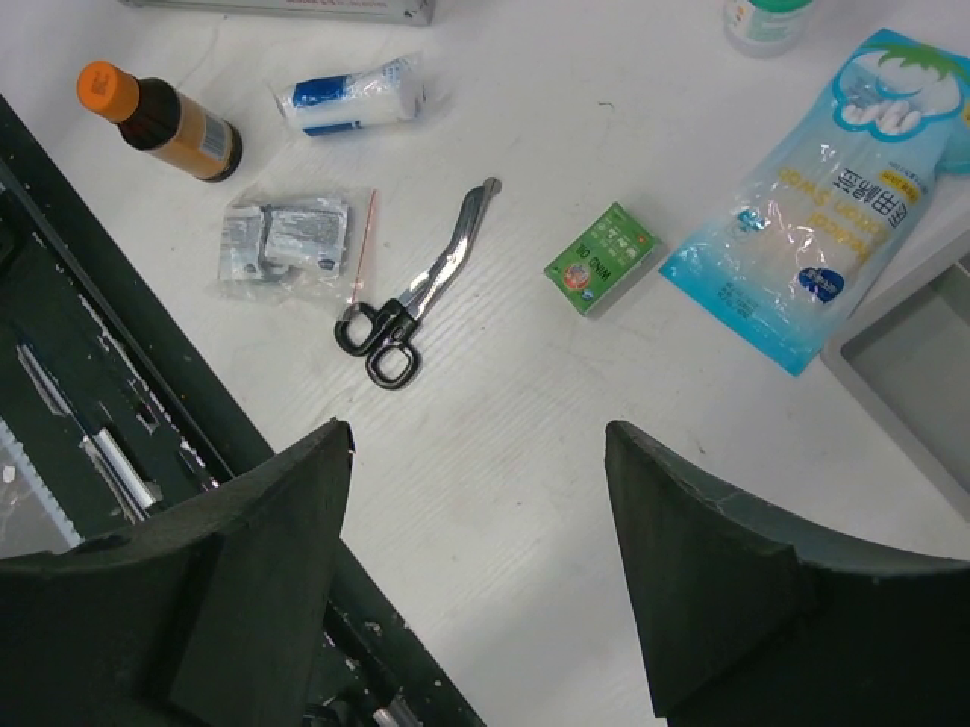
Prompt: Report x, y, z in cm for the white bottle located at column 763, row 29, relative to the camera, with axes x forward, y right, z up.
Response: 30.6, 14.5, 17.6

Prompt: Using a camera-centered coordinate system with x forward, y right, z up, where is the blue packet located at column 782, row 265, in cm?
Response: 31.4, 15.9, 5.3

